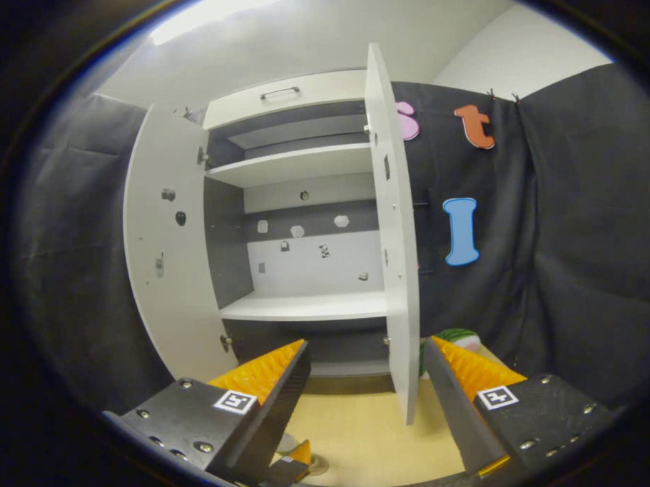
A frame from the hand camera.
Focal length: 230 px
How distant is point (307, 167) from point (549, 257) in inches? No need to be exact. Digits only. 44
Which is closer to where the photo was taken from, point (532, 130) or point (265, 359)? point (265, 359)
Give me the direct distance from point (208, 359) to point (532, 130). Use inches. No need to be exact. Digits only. 66
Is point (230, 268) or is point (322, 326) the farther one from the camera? point (322, 326)
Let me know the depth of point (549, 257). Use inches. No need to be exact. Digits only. 26
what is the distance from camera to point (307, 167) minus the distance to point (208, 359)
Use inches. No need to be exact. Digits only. 6
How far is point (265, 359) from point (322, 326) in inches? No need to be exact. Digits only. 33
